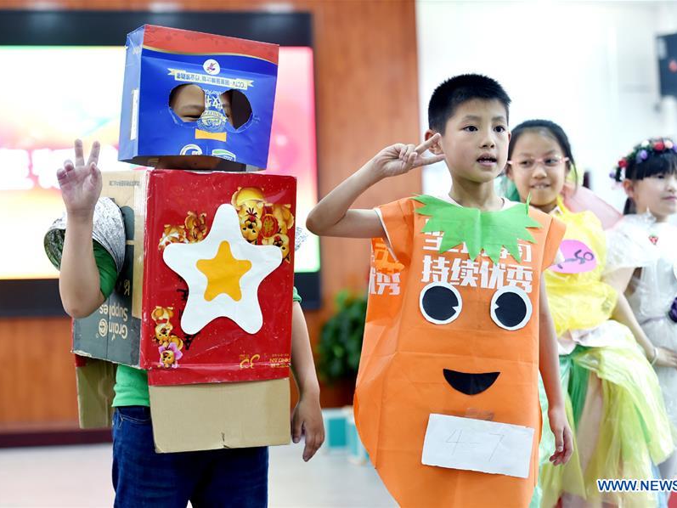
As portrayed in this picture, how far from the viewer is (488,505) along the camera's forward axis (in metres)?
1.54

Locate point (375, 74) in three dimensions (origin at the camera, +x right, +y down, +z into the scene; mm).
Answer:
(248, -1217, 5470)

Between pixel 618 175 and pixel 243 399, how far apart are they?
1963 millimetres

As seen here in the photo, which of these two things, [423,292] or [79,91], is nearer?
[423,292]

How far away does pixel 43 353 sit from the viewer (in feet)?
16.8

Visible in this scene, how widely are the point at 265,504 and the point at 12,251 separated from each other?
4.06 m

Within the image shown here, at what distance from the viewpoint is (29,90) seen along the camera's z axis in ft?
16.6

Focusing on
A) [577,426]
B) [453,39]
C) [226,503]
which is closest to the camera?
[226,503]

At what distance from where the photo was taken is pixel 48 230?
4.57 ft

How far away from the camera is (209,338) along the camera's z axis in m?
1.32

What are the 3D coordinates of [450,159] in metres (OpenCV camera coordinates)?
(0.23, -0.19, 1.64)

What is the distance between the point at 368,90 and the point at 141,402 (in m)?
4.38

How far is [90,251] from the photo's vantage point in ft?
4.16

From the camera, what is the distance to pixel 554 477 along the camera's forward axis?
7.13ft

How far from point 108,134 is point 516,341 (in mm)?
4058

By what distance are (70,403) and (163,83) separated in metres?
4.23

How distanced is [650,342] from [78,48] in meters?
3.99

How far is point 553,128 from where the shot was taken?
2340 mm

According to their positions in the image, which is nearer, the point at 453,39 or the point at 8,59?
the point at 8,59

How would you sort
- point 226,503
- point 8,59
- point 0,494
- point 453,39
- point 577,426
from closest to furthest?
point 226,503
point 577,426
point 0,494
point 8,59
point 453,39

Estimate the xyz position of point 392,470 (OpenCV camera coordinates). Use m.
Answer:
(0.11, 0.42, 1.56)

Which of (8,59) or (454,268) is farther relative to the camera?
(8,59)

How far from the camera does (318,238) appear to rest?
5311 millimetres
